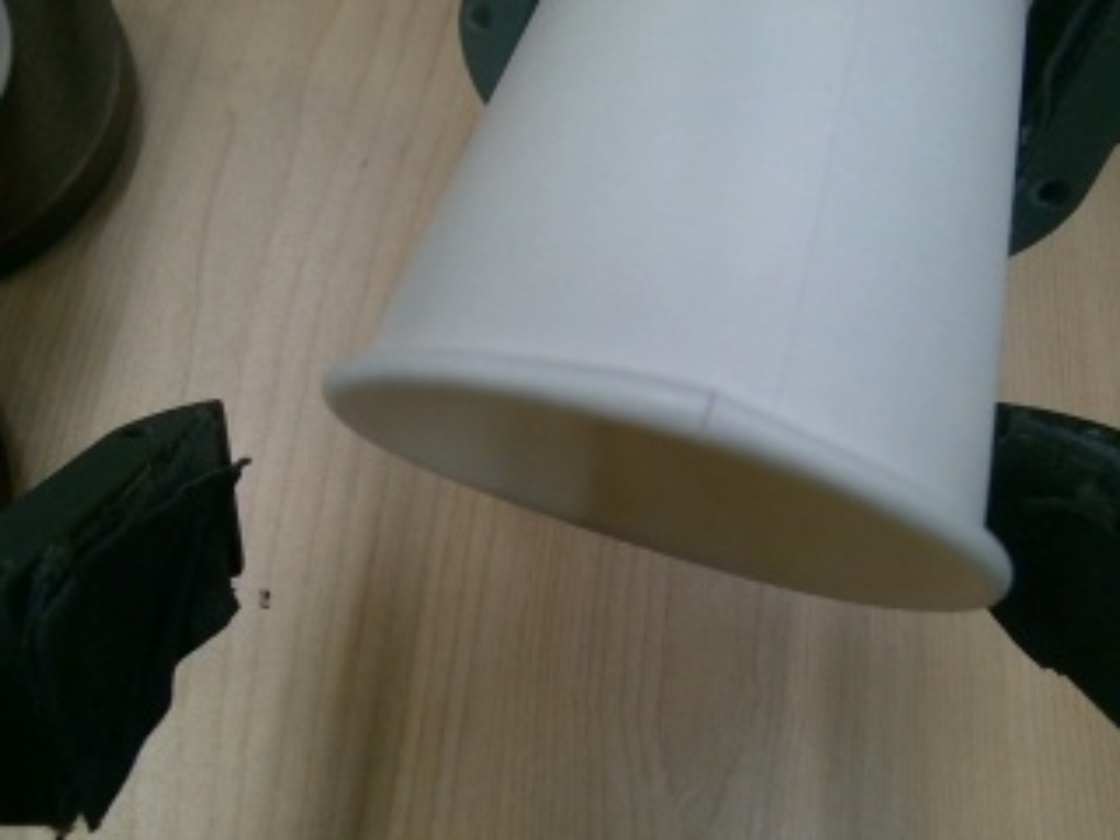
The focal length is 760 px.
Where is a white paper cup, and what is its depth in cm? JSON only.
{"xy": [684, 355], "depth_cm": 5.4}
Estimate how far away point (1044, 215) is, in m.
0.09
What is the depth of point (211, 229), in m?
0.17
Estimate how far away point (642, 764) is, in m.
0.16
